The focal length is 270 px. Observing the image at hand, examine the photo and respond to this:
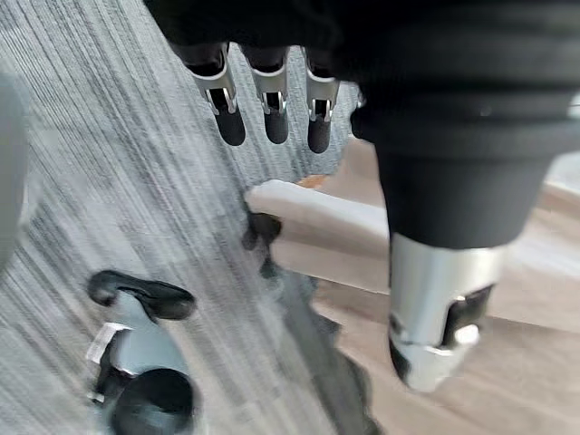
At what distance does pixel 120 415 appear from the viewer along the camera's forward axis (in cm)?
28.7

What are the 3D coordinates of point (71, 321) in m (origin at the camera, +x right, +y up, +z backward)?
(-0.453, -0.190, -0.548)

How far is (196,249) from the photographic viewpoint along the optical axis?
62.3 centimetres

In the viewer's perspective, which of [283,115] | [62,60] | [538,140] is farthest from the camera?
[62,60]

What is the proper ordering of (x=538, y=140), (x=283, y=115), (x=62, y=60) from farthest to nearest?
(x=62, y=60), (x=283, y=115), (x=538, y=140)

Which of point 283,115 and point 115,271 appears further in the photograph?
point 115,271

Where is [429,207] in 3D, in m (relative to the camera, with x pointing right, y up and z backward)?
(0.031, 0.004, -0.064)

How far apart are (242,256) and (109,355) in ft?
1.18

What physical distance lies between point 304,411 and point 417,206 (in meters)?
1.06

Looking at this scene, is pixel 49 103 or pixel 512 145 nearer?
pixel 512 145

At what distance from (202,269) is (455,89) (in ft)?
2.14

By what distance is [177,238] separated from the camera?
0.60 metres

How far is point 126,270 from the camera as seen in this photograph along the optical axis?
571 mm

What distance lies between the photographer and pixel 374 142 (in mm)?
65

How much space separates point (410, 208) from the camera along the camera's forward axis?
6.8 cm

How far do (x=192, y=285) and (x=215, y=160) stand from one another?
29.1 centimetres

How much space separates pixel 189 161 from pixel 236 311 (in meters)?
0.38

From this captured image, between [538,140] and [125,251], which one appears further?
[125,251]

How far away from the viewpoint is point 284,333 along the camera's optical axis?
2.605 feet

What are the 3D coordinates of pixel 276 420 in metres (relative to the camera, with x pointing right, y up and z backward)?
(-0.066, -0.615, -0.872)

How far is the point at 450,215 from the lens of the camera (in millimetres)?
63

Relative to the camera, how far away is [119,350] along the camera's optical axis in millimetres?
339

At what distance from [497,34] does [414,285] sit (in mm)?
57
